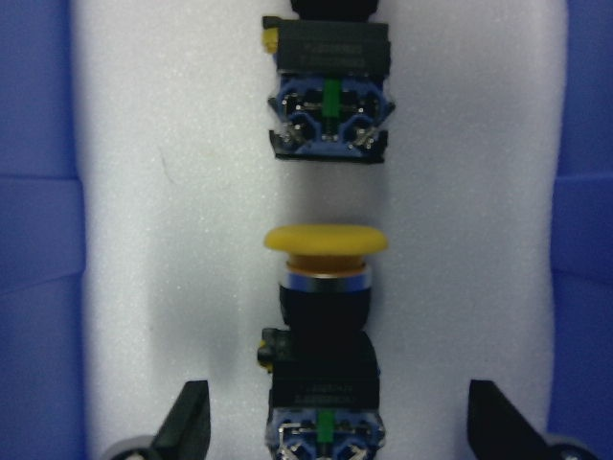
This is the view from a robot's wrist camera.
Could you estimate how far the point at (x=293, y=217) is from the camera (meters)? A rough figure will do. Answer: 0.16m
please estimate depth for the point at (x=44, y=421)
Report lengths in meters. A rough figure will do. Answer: 0.14m
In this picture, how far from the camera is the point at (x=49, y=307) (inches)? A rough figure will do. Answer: 6in
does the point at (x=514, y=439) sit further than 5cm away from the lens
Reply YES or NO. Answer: YES
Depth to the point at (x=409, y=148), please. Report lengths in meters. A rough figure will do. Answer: 0.16m
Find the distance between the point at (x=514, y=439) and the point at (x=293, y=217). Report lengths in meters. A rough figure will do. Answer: 0.10m
